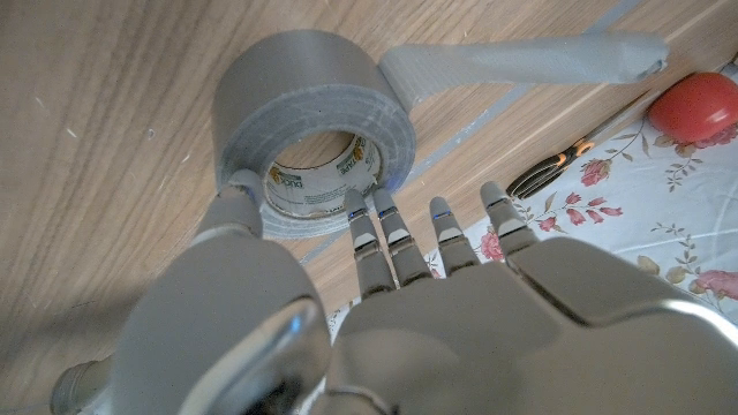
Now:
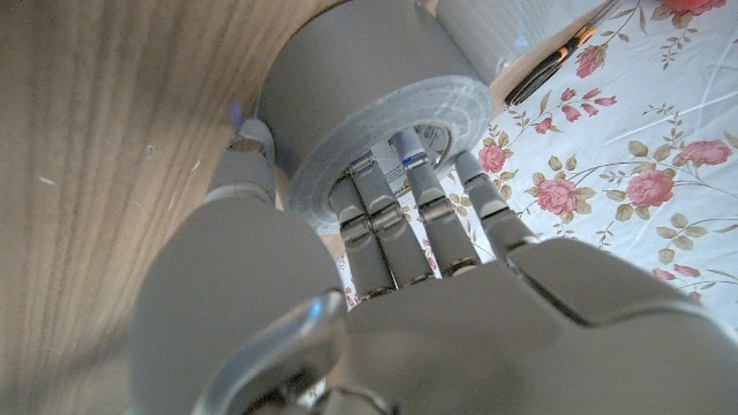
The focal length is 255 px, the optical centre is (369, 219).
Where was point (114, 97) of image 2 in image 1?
[132, 85]
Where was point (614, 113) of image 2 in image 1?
[620, 224]
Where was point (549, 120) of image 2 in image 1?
[553, 219]
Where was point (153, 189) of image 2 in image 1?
[148, 167]
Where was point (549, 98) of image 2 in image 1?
[554, 199]
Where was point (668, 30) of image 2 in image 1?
[671, 157]
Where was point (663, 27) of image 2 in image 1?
[666, 153]
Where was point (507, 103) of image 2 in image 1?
[509, 193]
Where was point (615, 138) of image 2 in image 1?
[622, 250]
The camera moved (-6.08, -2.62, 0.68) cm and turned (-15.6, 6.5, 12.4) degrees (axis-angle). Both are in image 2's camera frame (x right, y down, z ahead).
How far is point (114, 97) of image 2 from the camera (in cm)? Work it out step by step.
Same point in image 1: (132, 85)
Lens distortion: small, but non-square pixels can throw off triangulation
Estimated depth: about 9.6 cm
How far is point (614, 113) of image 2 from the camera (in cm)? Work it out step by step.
Same point in image 1: (620, 224)
Lens distortion: small, but non-square pixels can throw off triangulation
Estimated depth: about 38.1 cm
